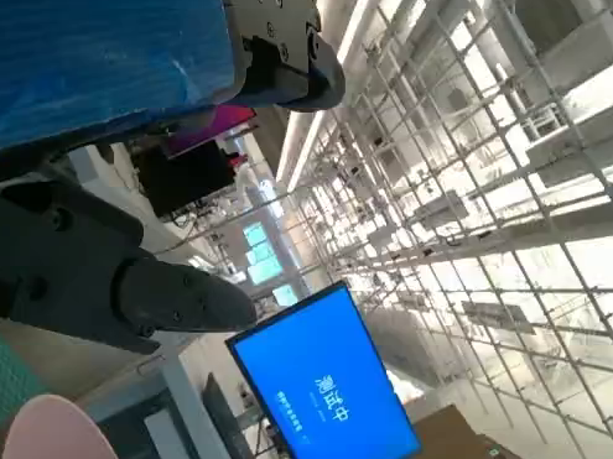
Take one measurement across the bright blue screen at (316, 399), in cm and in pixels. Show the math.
Real size ≈ 32.7 cm
Edges: (271, 424), (381, 365)
Apparent size = sqrt((381 - 271)^2 + (424 - 365)^2) = 125 px
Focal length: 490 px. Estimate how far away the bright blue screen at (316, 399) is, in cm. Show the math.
Distance from the camera = focal length * real size / apparent size = 490 * 32.7 / 125 = 128.2 cm
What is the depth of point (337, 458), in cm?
126.8
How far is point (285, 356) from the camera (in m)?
1.245
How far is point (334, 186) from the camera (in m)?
6.022
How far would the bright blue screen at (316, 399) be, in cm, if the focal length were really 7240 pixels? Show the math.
Distance from the camera = focal length * real size / apparent size = 7240 * 32.7 / 125 = 1894.0 cm
